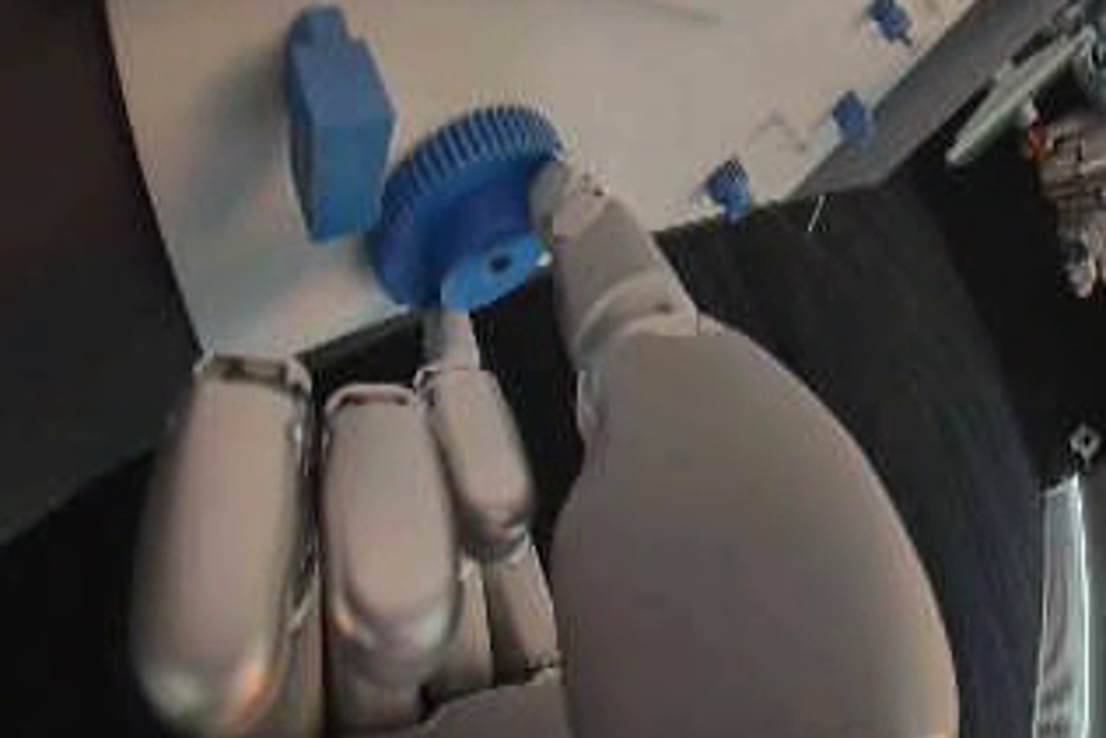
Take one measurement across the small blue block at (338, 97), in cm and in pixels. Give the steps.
Real size ≈ 3.2 cm
Opposite edges: (331, 10), (350, 236)
Size in the image = √((350 − 331)² + (236 − 10)²) = 227 px
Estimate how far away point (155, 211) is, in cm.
6.8
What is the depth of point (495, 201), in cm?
11.7
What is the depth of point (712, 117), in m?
0.174
